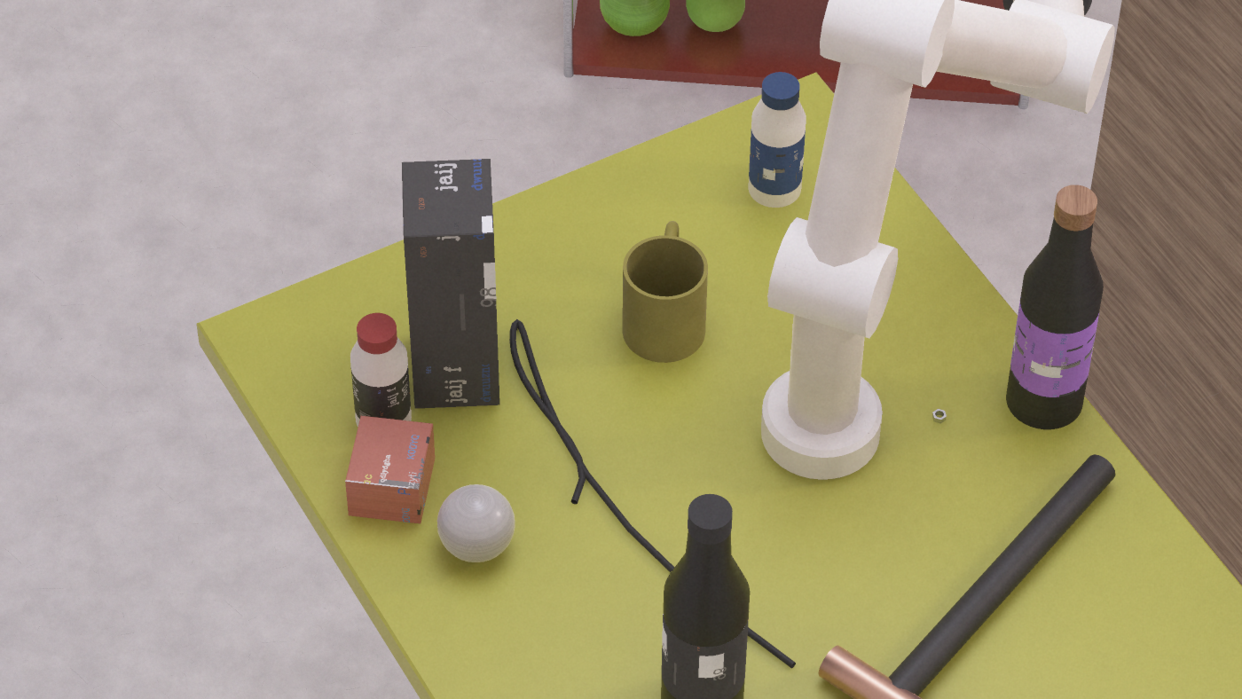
**Compared with point [999, 272], is the box at [451, 282] closer to the camera?**
yes

**For the log: distance between the box at [451, 282] and the mug at [664, 297]? No need to be exact. Write numbers in words.**
eighteen centimetres

**Depth of the bottle at [1057, 318] from the viewer? No need to be exact. Write numbers in words.**
two hundred fifty-two centimetres

**Please identify which of point [45, 438] and point [822, 168] is nearest the camera.**
point [822, 168]

